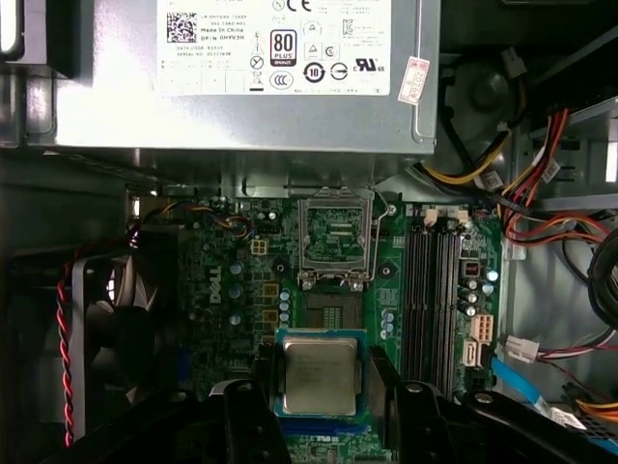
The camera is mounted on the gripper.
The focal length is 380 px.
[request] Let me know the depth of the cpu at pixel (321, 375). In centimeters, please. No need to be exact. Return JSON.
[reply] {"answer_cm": 15}
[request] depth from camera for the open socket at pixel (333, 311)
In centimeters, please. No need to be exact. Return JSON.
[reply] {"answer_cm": 27}
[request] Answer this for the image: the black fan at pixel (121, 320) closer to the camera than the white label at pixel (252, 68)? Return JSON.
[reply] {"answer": false}
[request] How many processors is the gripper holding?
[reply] Just one.
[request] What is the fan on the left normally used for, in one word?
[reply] Cooling
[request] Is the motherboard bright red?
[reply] No, the motherboard is green.
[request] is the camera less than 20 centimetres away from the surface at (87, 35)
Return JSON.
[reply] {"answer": true}
